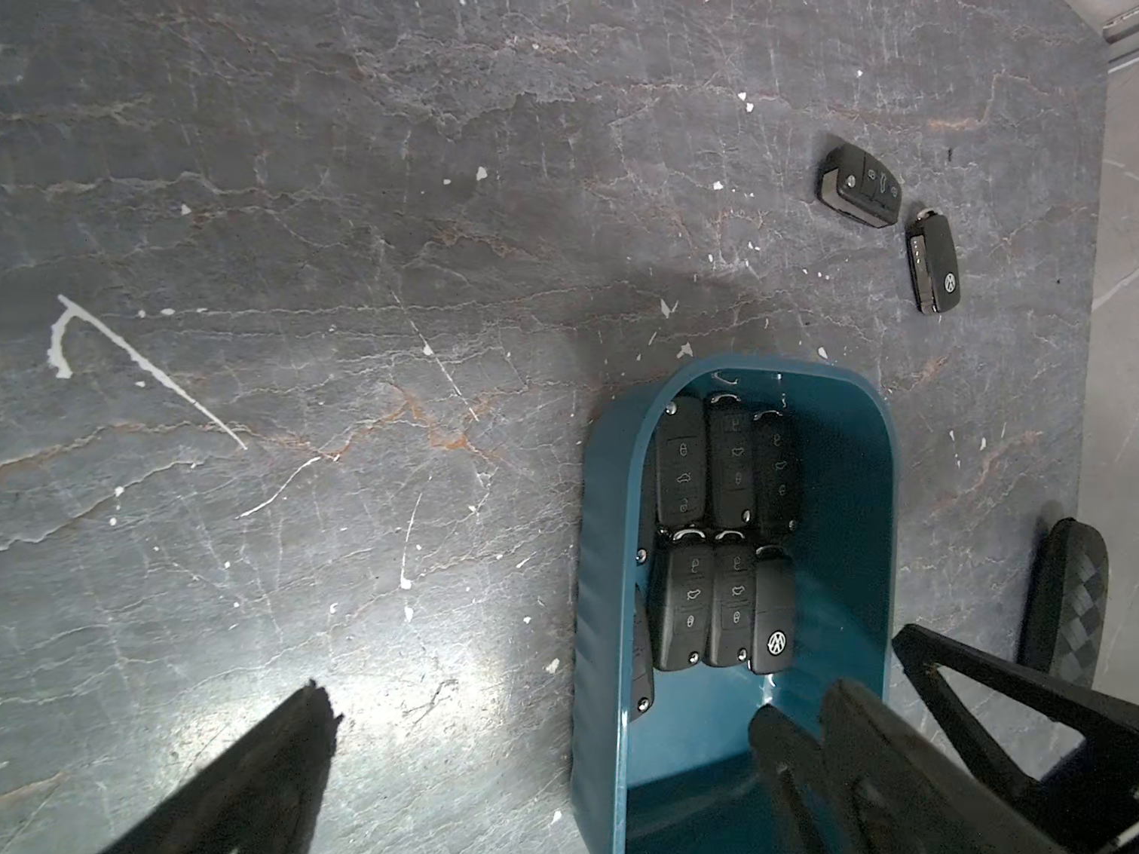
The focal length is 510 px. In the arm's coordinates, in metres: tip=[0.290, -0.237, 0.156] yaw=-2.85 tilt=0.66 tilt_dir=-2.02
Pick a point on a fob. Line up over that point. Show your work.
Fob: pixel (857, 183)
Going straight down, the gripper lands at: (424, 558)
Offset right in the image ≈ 0.254 m
Offset up in the image ≈ 0.194 m
Image right, in the arm's axes = (cos(yaw), sin(yaw)) = (cos(-2.85), sin(-2.85)) = (-0.958, -0.287)
Image up, in the arm's axes = (-sin(yaw), cos(yaw)) = (0.287, -0.958)
Move = offset right × image right + offset up × image up = 0.254 × (-0.958, -0.287) + 0.194 × (0.287, -0.958) = (-0.188, -0.259) m
Goal = tip + move = (0.290, -0.237) + (-0.188, -0.259) = (0.102, -0.496) m
Length of the move = √((-0.188)² + (-0.259)²) = 0.320 m
Lined up to begin with (within 0.02 m)? 0.320 ≥ 0.02, so no
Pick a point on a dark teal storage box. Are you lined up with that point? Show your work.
Dark teal storage box: pixel (671, 799)
Going straight down, the gripper lands at: (424, 558)
Offset right in the image ≈ 0.129 m
Offset up in the image ≈ -0.135 m
Image right, in the arm's axes = (cos(yaw), sin(yaw)) = (cos(-2.85), sin(-2.85)) = (-0.958, -0.287)
Image up, in the arm's axes = (-sin(yaw), cos(yaw)) = (0.287, -0.958)
Move = offset right × image right + offset up × image up = 0.129 × (-0.958, -0.287) + (-0.135) × (0.287, -0.958) = (-0.162, 0.092) m
Goal = tip + move = (0.290, -0.237) + (-0.162, 0.092) = (0.128, -0.145) m
Length of the move = √((-0.162)² + 0.092²) = 0.186 m
Lined up (within 0.02 m)? 0.186 ≥ 0.02, so no
